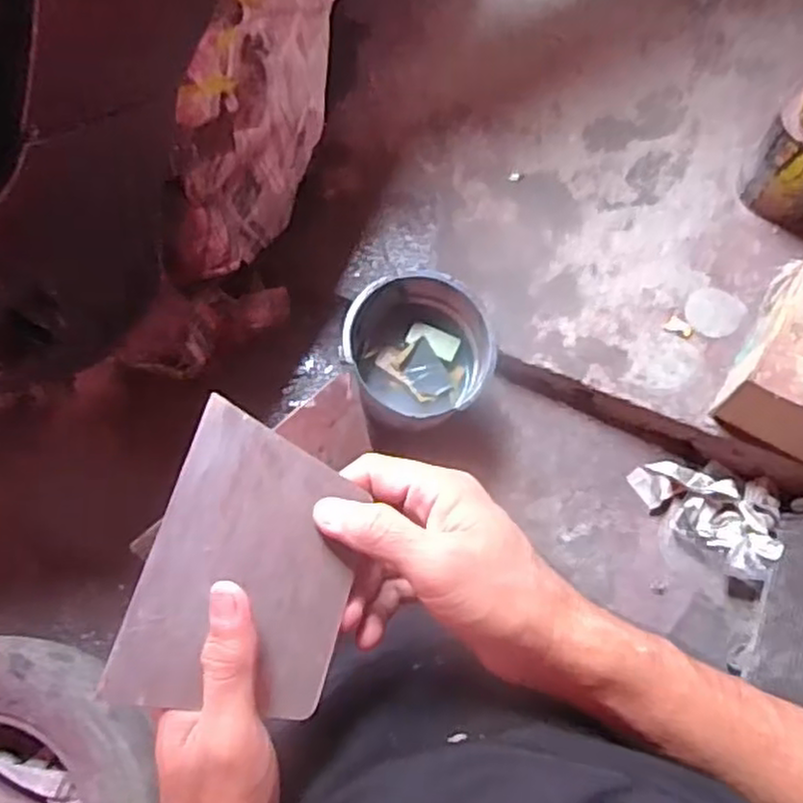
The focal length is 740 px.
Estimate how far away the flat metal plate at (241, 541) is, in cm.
35.0
